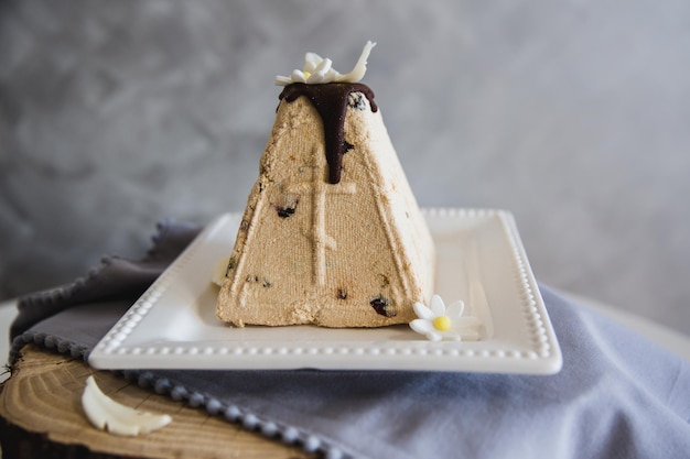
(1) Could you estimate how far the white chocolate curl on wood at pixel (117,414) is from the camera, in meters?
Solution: Around 0.428 m.
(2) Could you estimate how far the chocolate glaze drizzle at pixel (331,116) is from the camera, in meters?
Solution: Around 0.479 m.
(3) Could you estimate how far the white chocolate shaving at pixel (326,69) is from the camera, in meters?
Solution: Around 0.485 m.
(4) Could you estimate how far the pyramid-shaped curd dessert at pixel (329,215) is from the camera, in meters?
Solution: Around 0.488 m.
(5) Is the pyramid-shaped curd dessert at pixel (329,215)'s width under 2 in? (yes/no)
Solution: No.
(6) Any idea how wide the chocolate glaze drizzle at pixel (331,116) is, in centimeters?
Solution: 4.6 cm wide.
